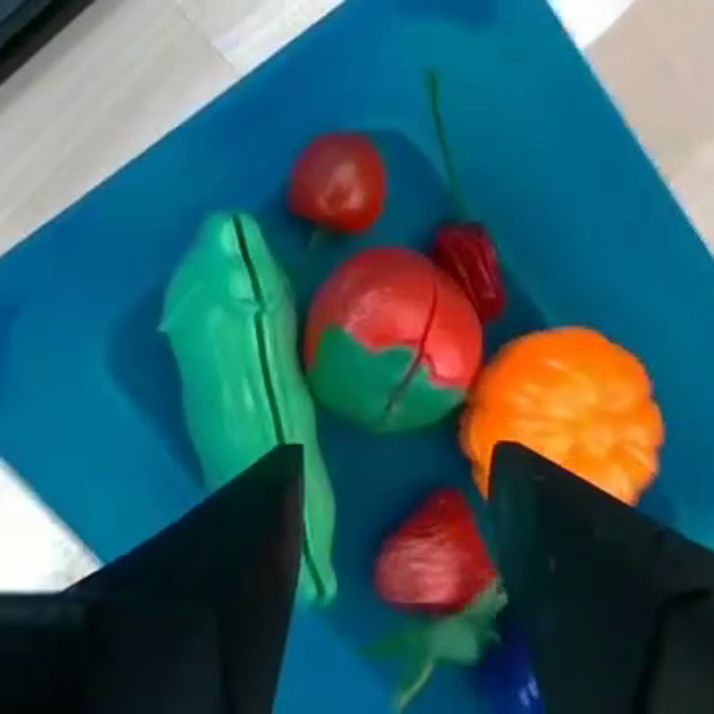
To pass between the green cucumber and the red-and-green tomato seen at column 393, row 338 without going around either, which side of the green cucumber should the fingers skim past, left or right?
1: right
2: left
1
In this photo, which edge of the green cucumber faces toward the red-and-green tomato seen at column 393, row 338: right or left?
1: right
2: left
1
